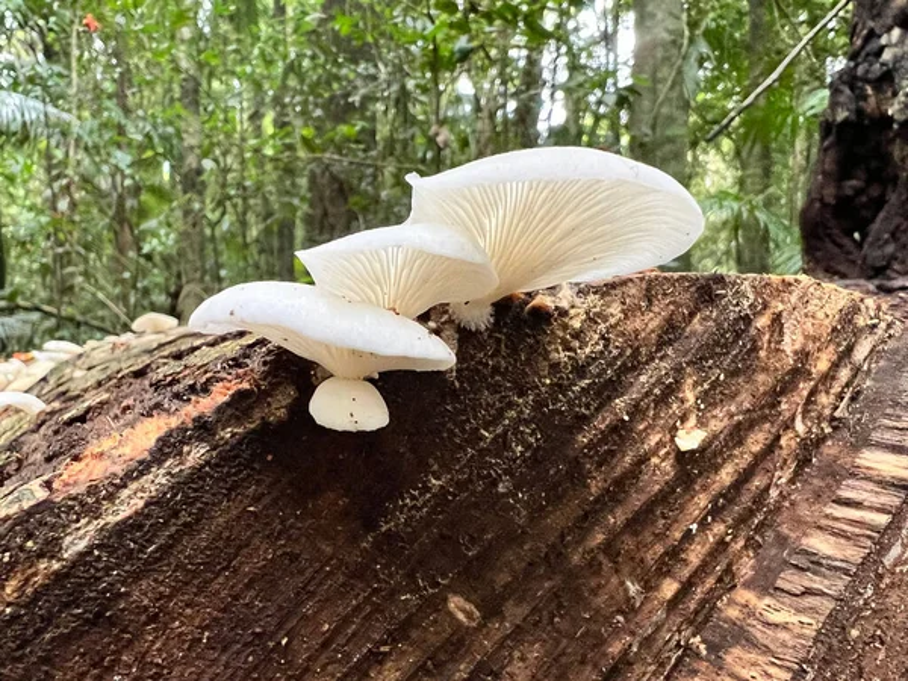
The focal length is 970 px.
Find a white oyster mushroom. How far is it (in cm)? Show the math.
Pixel: (559, 217)
Edge pixels: (410, 220), (701, 217)
Apparent size = √((701 − 410)² + (220 − 217)²) = 291 px
Physical size ≈ 8.2 cm
Distance = focal length × physical size / apparent size = 970 × 8.2 / 291 = 27.3 cm
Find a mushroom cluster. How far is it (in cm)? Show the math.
Pixel: (457, 265)
Edge pixels: (194, 329), (671, 179)
Apparent size = √((671 − 194)² + (329 − 179)²) = 500 px
Physical size ≈ 13.6 cm
Distance = focal length × physical size / apparent size = 970 × 13.6 / 500 = 26.4 cm
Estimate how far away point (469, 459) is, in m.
0.29
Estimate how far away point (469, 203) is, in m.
0.27
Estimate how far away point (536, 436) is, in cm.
29.8
